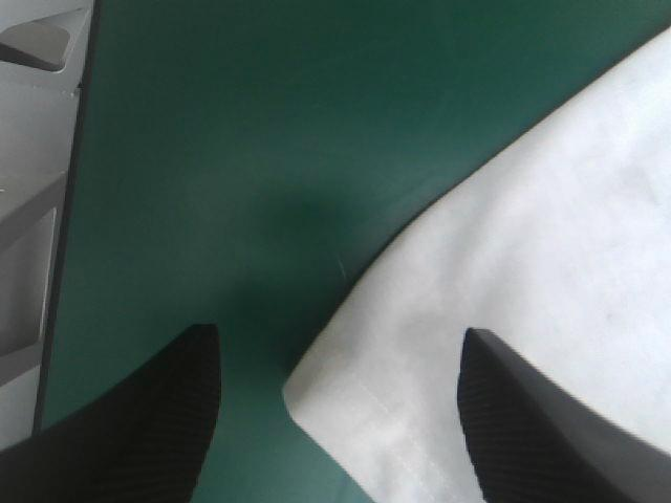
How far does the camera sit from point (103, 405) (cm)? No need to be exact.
8
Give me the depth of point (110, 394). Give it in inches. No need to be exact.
3
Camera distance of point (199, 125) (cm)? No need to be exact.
15
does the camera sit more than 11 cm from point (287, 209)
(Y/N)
Y
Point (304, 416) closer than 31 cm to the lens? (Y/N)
Y
